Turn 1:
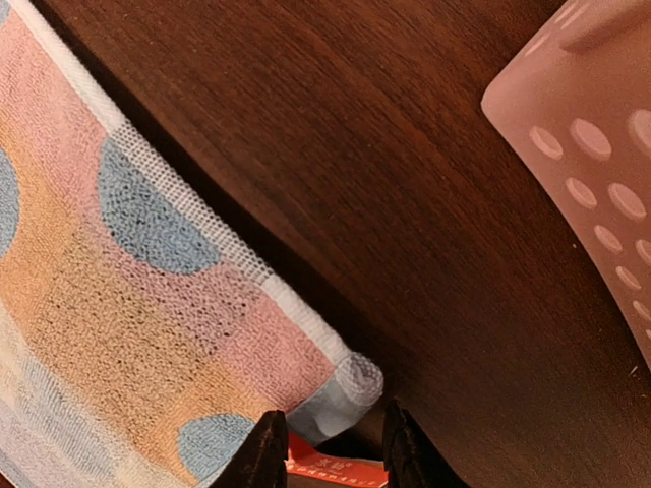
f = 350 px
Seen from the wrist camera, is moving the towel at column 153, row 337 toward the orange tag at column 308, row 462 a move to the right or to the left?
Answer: Right.
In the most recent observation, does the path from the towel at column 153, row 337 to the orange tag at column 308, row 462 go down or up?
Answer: Down.
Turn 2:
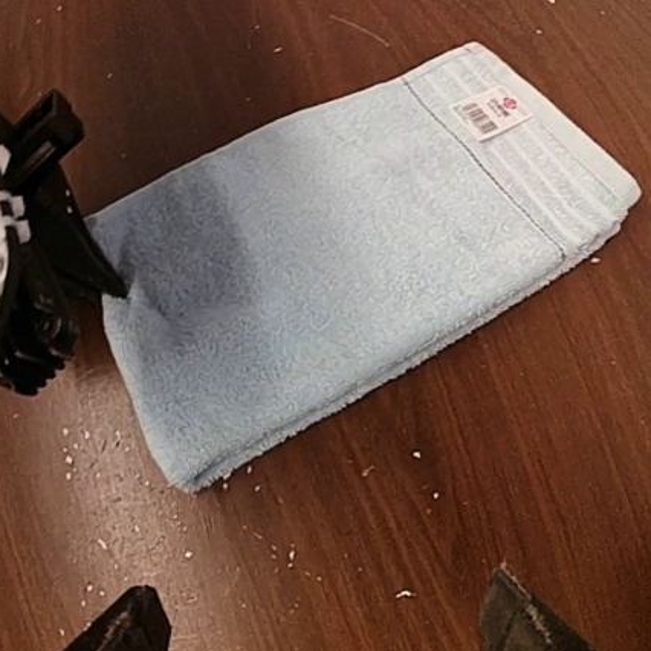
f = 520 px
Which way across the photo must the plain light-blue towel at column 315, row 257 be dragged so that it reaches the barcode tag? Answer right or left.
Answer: Right.
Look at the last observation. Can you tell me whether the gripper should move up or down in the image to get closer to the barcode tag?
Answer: Up.
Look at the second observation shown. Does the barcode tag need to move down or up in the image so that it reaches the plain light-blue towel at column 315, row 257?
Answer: Down.
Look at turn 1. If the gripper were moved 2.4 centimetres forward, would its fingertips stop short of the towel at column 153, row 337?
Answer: Nope.
